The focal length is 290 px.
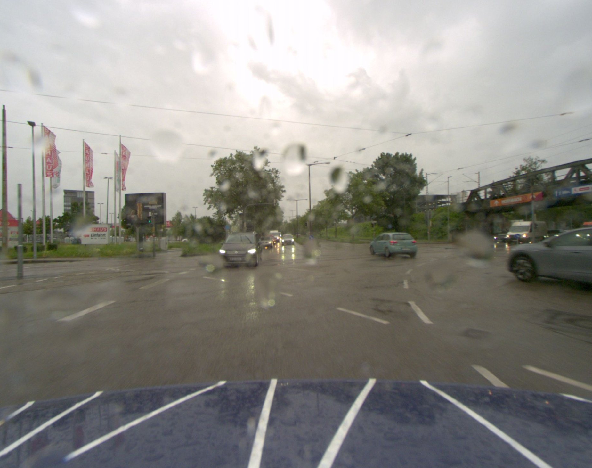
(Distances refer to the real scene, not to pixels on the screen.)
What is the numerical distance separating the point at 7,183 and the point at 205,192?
67.2 ft

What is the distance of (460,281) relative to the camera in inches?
384

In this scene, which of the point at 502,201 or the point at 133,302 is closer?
the point at 133,302

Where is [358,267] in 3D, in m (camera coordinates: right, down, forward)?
(2.69, 1.49, 13.14)

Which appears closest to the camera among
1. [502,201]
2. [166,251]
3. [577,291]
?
[577,291]

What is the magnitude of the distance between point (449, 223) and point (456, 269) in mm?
40065

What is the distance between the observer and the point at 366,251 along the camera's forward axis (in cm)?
2382

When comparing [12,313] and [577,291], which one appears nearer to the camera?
[12,313]

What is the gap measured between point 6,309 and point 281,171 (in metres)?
36.9

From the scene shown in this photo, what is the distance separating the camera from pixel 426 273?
37.1 ft

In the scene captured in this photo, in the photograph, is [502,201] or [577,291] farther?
[502,201]

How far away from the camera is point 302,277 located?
10.4m

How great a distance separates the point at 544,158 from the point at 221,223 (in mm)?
78216

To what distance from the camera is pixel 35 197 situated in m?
17.5

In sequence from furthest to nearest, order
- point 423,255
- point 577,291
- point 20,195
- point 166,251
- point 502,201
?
point 502,201 > point 166,251 > point 423,255 > point 20,195 > point 577,291

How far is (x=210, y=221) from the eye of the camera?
51.4 m

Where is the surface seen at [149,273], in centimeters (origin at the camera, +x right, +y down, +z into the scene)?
(-610, 163, 1161)

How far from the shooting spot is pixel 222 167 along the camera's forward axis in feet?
135

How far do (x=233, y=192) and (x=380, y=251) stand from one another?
23905 mm

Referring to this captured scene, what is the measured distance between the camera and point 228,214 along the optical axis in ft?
148

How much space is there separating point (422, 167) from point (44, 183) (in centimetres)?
6167

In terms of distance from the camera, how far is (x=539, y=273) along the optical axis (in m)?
8.51

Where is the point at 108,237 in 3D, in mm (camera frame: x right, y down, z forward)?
(-18754, 311, 27685)
